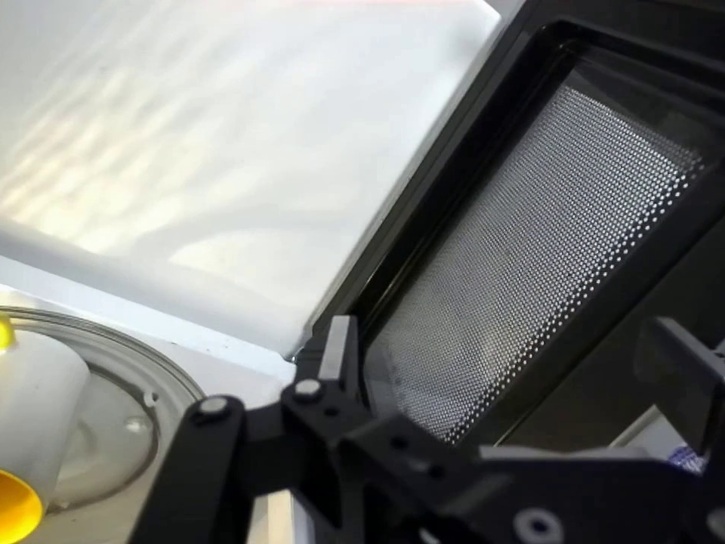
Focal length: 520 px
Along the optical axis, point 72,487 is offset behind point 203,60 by 4.4 in.
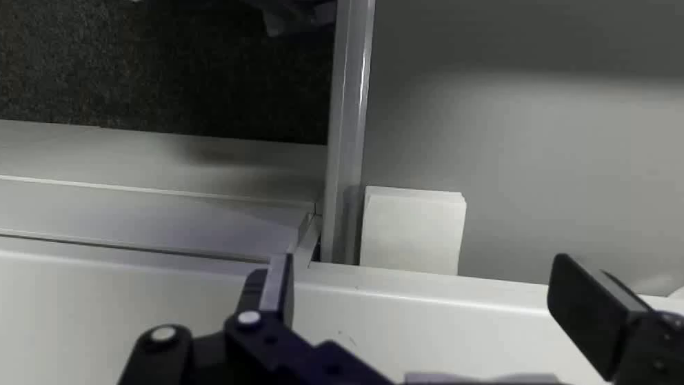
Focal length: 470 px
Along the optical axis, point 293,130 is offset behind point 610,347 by 41.5 in.
